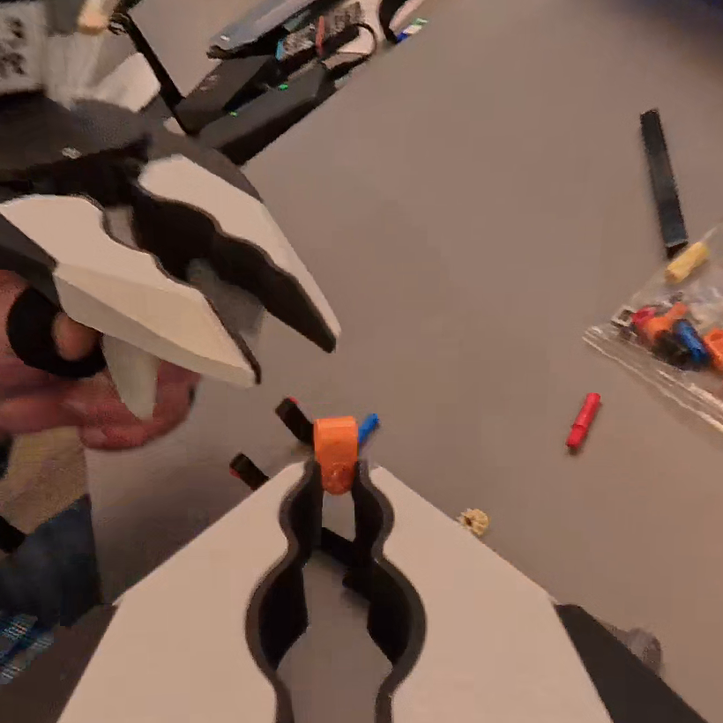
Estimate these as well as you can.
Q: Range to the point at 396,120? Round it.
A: It's roughly 52 centimetres from the lens.
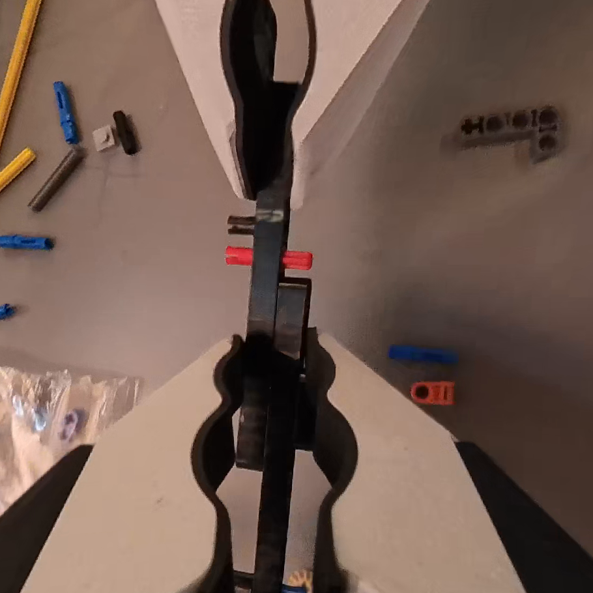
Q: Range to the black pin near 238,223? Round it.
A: It's roughly 15 centimetres from the lens.
